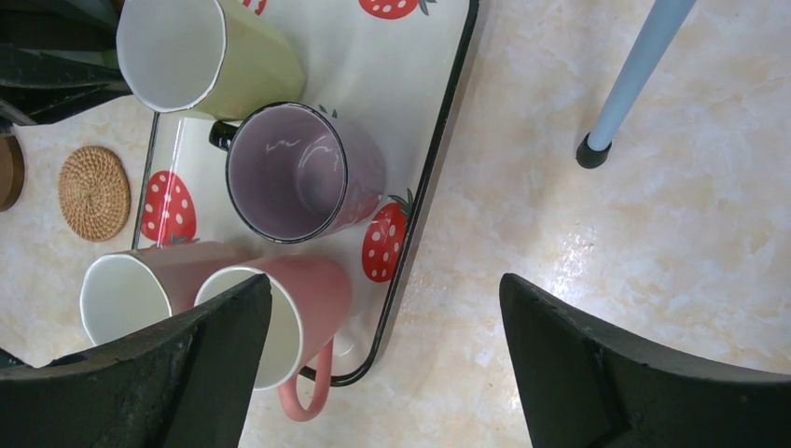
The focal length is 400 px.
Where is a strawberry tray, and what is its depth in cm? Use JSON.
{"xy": [380, 49], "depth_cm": 31.7}
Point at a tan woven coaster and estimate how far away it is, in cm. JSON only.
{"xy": [94, 196], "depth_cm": 41.8}
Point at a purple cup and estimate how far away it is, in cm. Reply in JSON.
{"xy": [306, 175], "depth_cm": 33.5}
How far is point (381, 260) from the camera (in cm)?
33.1
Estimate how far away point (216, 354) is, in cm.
10.0
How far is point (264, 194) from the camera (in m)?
0.29
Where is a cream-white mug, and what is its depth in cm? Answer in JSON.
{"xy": [207, 61], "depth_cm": 26.4}
